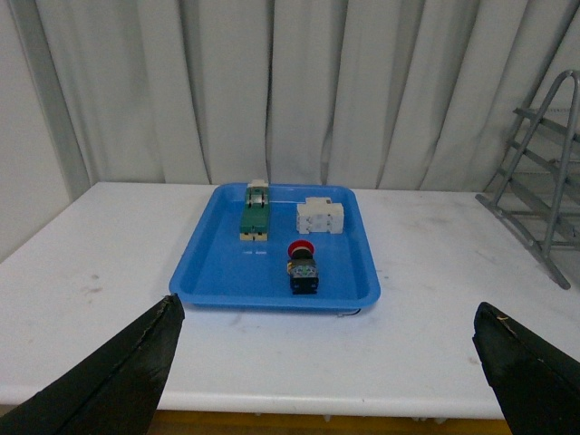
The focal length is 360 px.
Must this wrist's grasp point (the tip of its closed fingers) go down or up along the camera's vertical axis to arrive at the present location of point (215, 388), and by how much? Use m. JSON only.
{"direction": "down", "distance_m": 0.146}

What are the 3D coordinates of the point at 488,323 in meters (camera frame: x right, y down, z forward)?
(0.052, 0.026, 0.094)

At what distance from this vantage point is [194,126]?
68.3 cm

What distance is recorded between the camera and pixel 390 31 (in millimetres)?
573

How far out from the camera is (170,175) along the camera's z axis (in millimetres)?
743

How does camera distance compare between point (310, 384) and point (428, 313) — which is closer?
point (310, 384)

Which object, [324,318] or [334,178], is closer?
[324,318]

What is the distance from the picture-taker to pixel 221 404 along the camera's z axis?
1.176ft

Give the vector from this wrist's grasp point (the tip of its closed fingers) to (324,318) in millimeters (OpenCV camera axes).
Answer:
(35, 98, 349)

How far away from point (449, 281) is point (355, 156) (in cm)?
30.3

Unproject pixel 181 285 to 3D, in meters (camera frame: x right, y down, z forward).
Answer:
(-0.135, 0.078, 0.452)

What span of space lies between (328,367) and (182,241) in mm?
317

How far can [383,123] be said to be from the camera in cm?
66.6

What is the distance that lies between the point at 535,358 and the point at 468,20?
650 millimetres

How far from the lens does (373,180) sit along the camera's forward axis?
2.419ft

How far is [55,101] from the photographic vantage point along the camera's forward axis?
2.087ft

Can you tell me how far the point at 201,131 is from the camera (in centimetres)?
69.9

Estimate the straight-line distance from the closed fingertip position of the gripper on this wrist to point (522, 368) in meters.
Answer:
0.050

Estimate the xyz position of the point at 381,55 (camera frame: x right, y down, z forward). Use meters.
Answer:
(0.152, -0.276, 0.595)

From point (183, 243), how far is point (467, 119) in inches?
21.36

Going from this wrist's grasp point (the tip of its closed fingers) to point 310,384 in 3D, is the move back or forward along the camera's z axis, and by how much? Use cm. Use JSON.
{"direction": "forward", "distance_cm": 27.0}

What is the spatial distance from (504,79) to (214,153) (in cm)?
53.7

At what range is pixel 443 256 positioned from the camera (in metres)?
0.567

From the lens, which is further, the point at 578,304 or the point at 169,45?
the point at 169,45

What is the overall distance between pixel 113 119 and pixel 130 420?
2.333ft

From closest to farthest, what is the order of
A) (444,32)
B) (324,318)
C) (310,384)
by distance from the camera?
(310,384)
(324,318)
(444,32)

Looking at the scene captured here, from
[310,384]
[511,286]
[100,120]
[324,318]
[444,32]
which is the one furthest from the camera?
[100,120]
